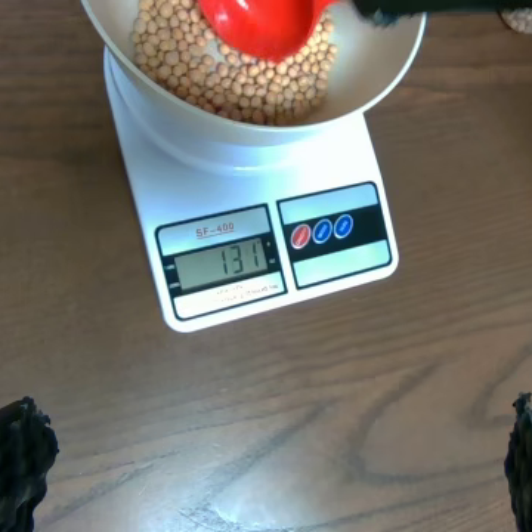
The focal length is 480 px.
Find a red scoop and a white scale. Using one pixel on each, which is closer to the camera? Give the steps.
Red scoop: at (262, 27), depth ≈ 23.7 cm
White scale: at (266, 222), depth ≈ 28.6 cm
Comparison: 23.7 < 28.6
Closer: red scoop
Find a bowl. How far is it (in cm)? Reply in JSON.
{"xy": [377, 49], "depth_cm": 25.2}
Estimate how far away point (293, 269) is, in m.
0.291
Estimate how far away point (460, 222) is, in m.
0.344
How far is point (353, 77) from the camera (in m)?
0.262
